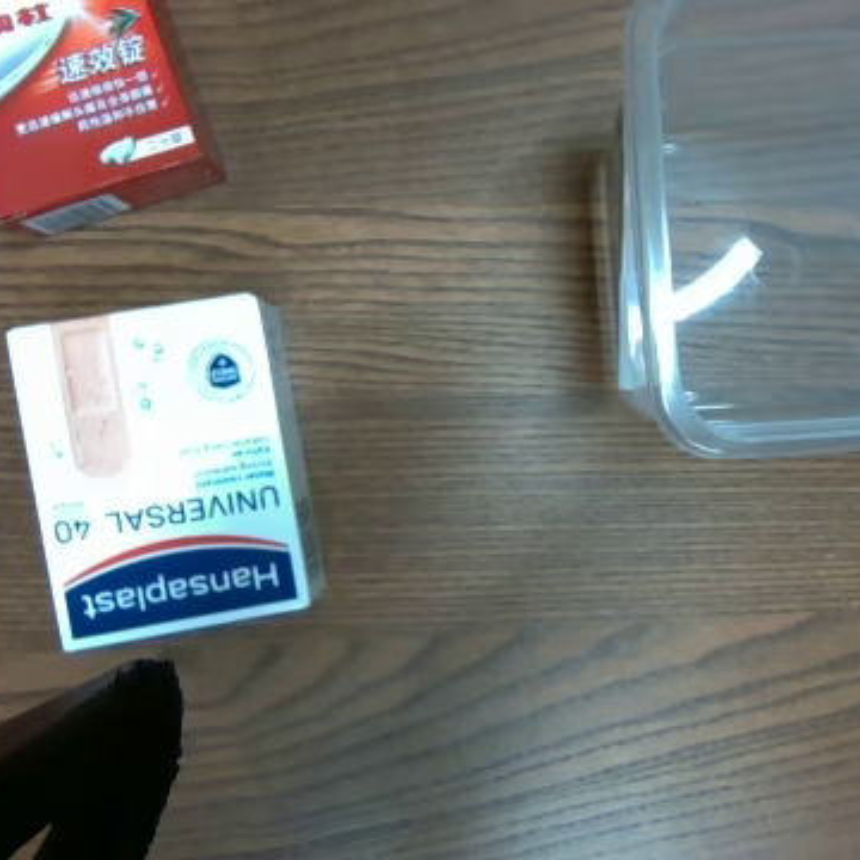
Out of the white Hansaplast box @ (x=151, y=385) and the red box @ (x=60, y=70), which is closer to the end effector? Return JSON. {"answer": "white Hansaplast box"}
